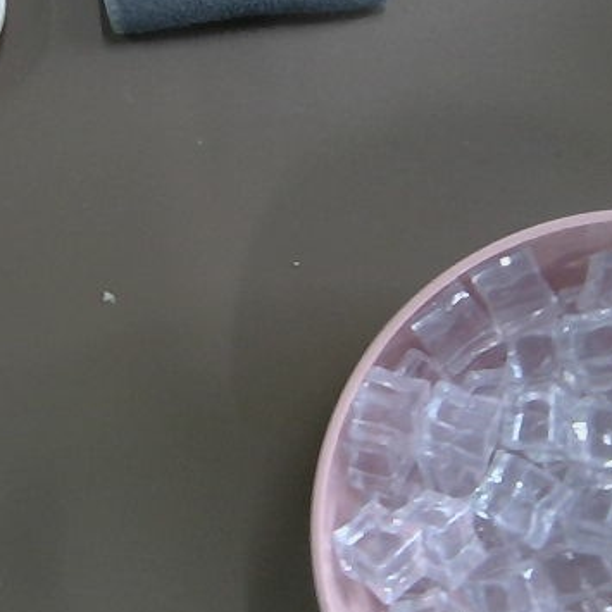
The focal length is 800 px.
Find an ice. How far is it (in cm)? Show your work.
Pixel: (512, 288)
Endpoints: (487, 306), (541, 276)
Size in pixels = sqrt((541 - 487)^2 + (306 - 276)^2) = 62 px
Real size ≈ 2.1 cm
Distance from the camera = focal length * real size / size in pixels = 800 * 2.1 / 62 = 27.1 cm
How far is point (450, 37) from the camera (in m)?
0.35
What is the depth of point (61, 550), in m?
0.35
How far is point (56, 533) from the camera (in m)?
0.35
